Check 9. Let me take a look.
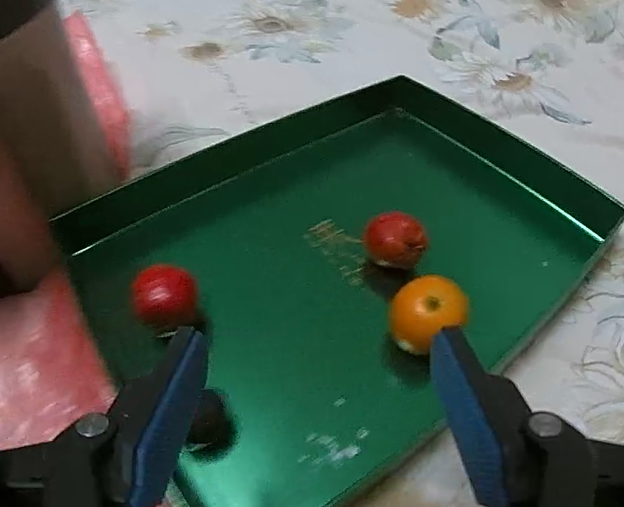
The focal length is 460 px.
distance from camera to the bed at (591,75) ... 0.401 metres
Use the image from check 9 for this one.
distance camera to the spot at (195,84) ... 0.399 metres
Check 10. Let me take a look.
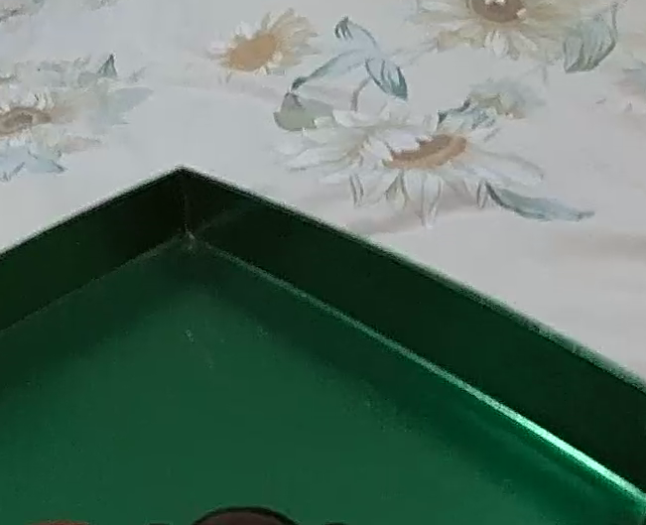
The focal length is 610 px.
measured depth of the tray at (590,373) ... 0.153 metres
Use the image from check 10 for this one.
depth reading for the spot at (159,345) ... 0.203 metres
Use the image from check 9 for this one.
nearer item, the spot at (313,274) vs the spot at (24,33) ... the spot at (24,33)
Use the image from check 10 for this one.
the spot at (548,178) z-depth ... 0.295 metres
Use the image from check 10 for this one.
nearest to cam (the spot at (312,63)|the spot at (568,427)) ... the spot at (568,427)
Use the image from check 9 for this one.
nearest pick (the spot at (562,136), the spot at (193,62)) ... the spot at (562,136)
